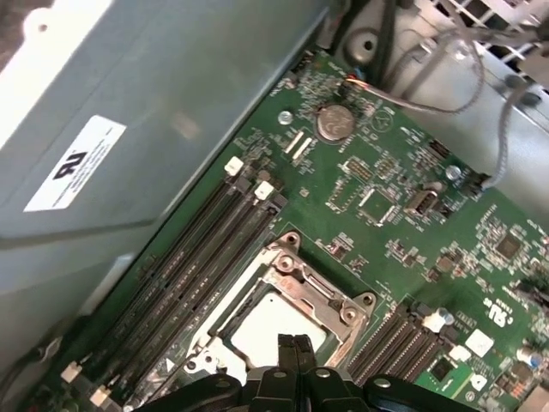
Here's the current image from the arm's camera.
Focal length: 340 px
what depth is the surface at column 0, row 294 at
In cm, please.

10.1 cm

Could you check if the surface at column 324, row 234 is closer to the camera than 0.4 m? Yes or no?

yes

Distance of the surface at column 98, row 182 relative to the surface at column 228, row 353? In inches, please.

4.9 in

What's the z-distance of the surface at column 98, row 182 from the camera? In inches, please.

4.1 in

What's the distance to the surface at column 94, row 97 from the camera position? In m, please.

0.076 m

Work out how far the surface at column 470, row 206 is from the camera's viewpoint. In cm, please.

19.4 cm

